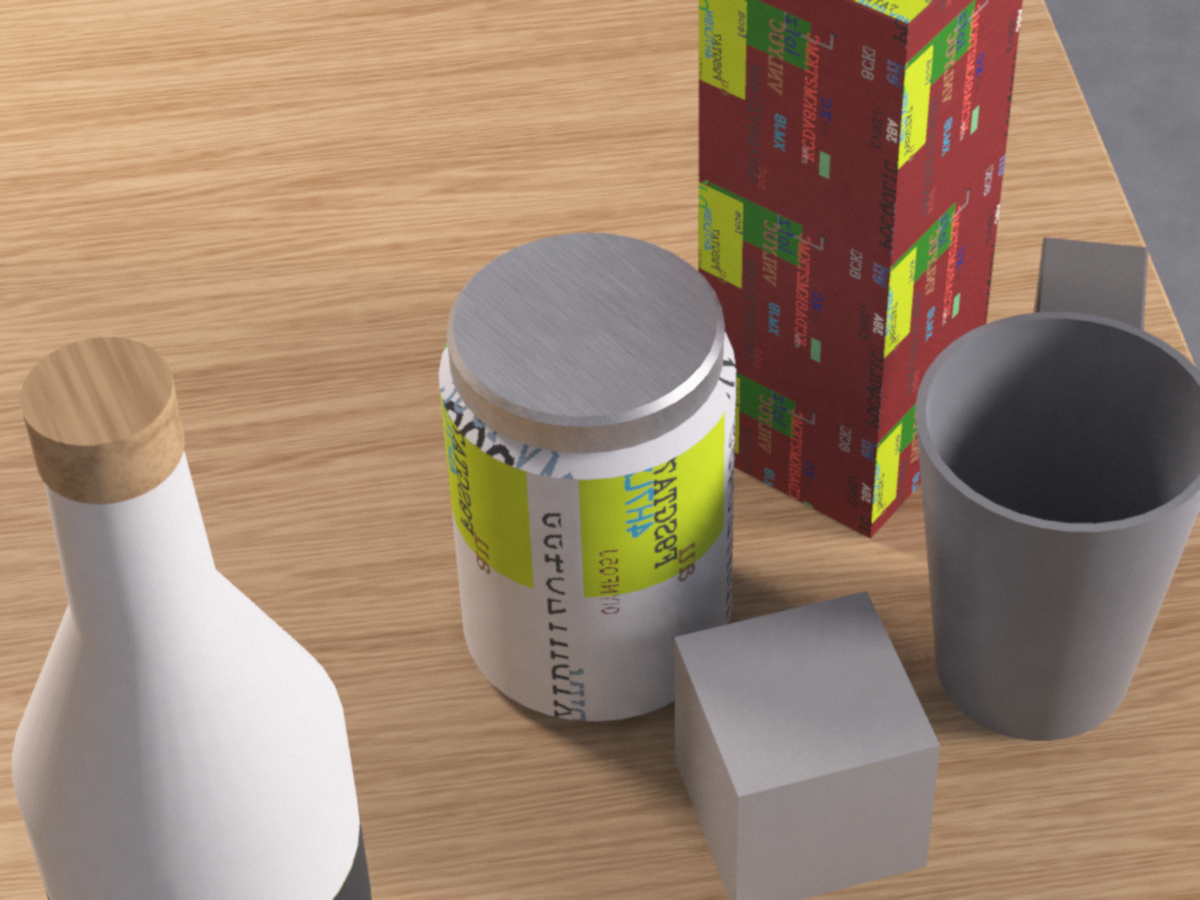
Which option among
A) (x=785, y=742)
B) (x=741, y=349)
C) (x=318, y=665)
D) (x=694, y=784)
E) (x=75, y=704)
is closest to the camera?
(x=75, y=704)

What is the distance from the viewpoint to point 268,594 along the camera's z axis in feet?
2.89

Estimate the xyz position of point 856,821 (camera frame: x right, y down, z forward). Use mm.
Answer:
(75, 108, 771)

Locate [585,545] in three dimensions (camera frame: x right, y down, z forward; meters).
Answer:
(-0.004, 0.028, 0.772)

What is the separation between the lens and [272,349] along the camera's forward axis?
0.96 metres

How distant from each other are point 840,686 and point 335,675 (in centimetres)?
17.7

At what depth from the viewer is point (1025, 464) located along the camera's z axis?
83.4 cm

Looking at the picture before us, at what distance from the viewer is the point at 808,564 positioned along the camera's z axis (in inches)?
34.76

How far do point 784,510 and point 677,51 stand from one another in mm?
252

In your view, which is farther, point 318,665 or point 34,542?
point 34,542

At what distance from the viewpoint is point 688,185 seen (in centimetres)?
101.5

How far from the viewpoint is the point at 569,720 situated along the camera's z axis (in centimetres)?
84.1

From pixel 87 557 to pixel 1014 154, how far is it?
1.864 ft

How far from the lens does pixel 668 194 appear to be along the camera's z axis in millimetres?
1012

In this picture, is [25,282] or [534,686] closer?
[534,686]

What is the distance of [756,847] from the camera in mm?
766

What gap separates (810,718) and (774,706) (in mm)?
11
